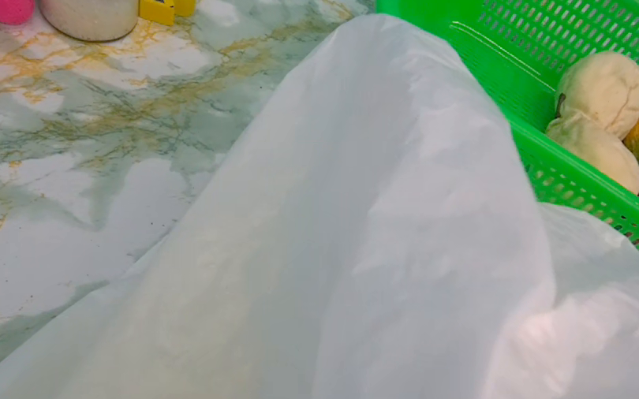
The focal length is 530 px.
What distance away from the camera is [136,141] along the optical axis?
1.103ft

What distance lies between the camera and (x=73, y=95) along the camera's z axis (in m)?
0.338

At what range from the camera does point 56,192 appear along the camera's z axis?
0.975ft

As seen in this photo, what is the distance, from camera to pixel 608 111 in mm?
446

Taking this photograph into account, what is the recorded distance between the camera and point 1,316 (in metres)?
0.250

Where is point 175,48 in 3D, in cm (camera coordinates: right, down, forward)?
(-10.4, -10.1, 39.3)

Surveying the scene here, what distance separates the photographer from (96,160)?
31.8 cm

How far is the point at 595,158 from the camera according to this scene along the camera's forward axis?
0.382 meters

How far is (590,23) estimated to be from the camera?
1.648 feet

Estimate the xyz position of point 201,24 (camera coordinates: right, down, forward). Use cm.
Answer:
(-9.0, -12.4, 41.8)

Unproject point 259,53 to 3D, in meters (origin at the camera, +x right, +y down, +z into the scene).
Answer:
(-0.047, -0.104, 0.423)

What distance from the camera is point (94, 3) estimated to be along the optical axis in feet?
1.142

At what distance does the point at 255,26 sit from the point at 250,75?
54 mm
